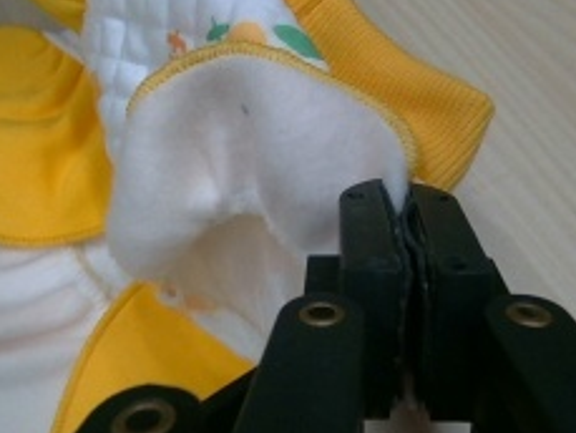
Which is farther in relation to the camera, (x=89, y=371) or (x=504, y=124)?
(x=504, y=124)

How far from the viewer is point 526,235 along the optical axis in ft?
0.640

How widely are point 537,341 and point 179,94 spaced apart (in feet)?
0.228

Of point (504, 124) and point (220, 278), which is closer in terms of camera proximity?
point (220, 278)

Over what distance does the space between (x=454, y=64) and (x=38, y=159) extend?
0.543ft

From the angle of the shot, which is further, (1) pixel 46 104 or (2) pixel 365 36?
(1) pixel 46 104

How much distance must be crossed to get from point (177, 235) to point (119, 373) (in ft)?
0.287

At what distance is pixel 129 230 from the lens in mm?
107

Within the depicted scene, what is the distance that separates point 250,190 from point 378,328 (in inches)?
1.44

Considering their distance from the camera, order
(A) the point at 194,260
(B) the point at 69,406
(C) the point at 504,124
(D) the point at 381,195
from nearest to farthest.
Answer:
(D) the point at 381,195
(A) the point at 194,260
(B) the point at 69,406
(C) the point at 504,124

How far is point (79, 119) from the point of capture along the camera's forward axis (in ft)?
0.691

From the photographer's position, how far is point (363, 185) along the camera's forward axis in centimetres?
9.3

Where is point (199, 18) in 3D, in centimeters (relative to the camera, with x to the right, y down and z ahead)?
(-1.9, -4.2, 11.7)

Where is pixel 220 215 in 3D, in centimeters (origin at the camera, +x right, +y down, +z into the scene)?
(-1.2, 0.0, 10.4)

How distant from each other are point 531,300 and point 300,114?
4.7cm

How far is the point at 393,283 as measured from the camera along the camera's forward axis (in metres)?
0.074

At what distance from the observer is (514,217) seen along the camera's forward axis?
0.198 m

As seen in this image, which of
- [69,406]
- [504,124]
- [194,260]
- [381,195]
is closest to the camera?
[381,195]

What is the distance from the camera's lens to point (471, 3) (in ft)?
0.774

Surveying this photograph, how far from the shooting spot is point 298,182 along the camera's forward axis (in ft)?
0.311

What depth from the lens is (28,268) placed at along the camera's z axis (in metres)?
0.195

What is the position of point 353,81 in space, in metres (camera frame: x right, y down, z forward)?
(0.013, -0.027, 0.107)
